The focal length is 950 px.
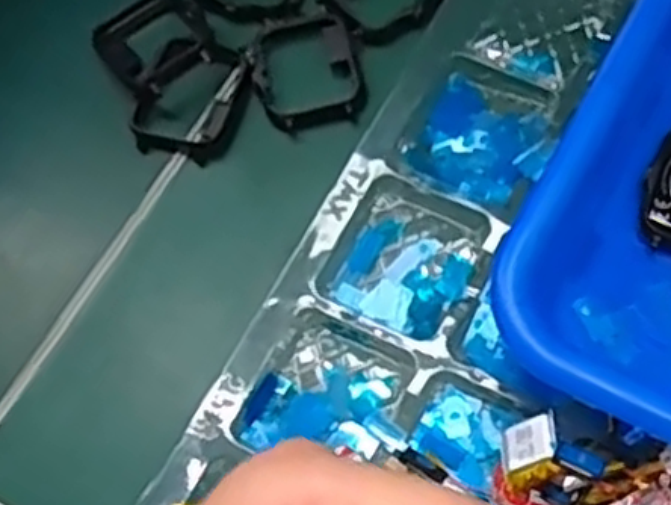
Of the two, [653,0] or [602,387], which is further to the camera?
[653,0]

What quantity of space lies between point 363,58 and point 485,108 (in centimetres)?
5.1

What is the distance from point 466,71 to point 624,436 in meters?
0.147

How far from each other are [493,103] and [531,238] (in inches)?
3.59

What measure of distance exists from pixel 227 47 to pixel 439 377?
0.490 feet

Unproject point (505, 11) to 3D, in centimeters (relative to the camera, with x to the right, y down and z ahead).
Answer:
(6.3, -9.0, 35.4)

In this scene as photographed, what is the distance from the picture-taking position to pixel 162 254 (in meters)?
0.345

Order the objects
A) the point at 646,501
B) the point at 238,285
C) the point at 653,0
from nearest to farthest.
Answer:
1. the point at 646,501
2. the point at 653,0
3. the point at 238,285

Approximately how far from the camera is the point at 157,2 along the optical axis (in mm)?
374

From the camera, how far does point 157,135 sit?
0.360 metres

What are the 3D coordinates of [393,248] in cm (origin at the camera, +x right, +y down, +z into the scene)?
(2.0, -0.1, 32.7)

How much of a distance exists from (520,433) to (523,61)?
14.6 cm

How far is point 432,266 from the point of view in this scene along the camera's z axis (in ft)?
1.054

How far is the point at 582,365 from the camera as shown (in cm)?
26.2

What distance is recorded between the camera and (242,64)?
0.362 m

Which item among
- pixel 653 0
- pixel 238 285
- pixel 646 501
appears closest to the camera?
pixel 646 501

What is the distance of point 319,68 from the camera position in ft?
1.177

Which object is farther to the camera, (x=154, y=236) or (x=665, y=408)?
(x=154, y=236)

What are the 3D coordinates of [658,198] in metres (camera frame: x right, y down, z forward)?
(0.098, -0.017, 0.281)

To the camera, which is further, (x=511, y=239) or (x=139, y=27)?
(x=139, y=27)

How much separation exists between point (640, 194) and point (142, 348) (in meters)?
0.171

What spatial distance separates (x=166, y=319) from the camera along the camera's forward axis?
0.337 meters

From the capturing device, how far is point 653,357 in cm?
26.7
